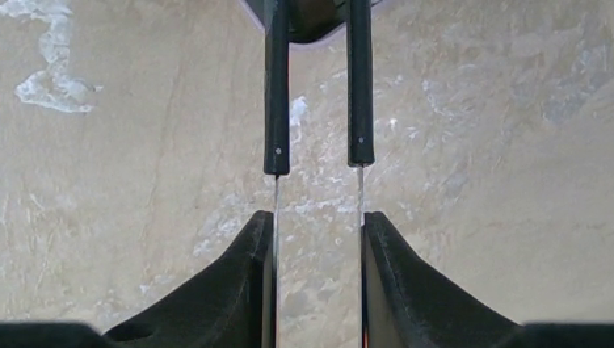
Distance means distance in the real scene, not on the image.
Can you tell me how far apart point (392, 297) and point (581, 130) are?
0.873 ft

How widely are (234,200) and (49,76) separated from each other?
0.343 feet

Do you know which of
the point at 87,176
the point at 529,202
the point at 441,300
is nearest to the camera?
the point at 441,300

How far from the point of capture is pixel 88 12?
25.4cm

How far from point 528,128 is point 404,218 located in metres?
0.083

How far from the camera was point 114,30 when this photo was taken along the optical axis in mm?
259

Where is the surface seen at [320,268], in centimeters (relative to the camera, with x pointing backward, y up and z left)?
(-31.9, -5.2, -0.8)

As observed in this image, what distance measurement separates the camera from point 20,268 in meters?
0.294

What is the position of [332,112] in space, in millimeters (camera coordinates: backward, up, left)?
(-287, 31, -13)

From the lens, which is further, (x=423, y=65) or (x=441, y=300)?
(x=423, y=65)

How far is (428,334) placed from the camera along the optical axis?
2.85 inches

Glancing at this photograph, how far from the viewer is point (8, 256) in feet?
0.953

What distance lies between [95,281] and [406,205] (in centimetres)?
17.0

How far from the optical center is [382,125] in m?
0.294

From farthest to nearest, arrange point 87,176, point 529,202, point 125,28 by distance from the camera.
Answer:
point 529,202, point 87,176, point 125,28

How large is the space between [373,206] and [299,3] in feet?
0.393

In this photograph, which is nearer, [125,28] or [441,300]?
[441,300]

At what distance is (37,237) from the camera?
0.947ft

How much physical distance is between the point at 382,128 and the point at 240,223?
8.9 centimetres

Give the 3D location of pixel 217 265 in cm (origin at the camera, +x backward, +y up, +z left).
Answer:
(-10.6, -1.7, 1.6)

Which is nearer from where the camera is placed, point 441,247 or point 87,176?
point 87,176

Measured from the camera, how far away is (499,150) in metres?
0.309

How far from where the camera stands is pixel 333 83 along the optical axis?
282 millimetres
